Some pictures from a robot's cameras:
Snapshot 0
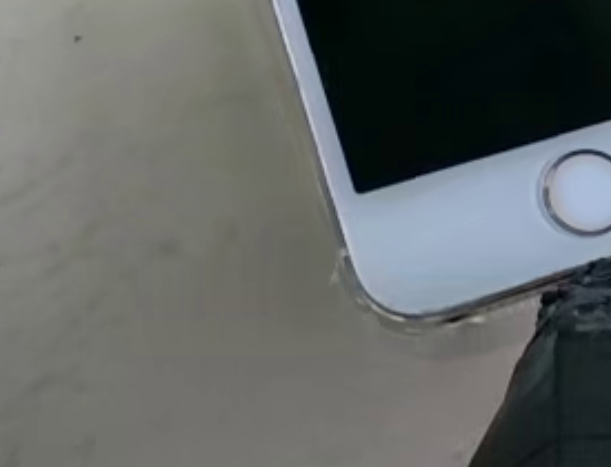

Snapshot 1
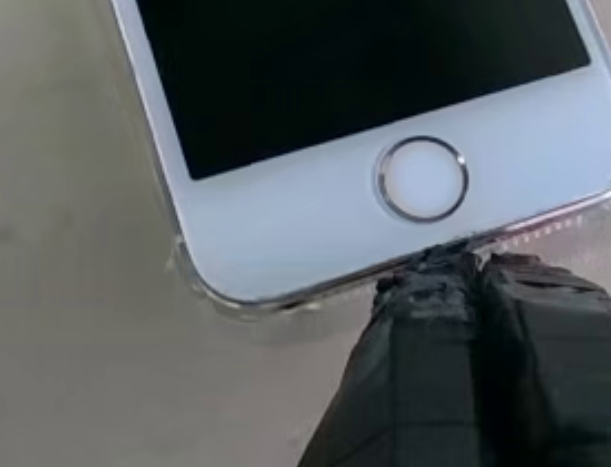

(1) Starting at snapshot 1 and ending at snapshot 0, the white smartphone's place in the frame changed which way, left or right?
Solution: right
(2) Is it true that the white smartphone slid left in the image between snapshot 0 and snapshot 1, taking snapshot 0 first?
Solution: yes
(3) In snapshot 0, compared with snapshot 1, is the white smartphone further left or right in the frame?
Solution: right
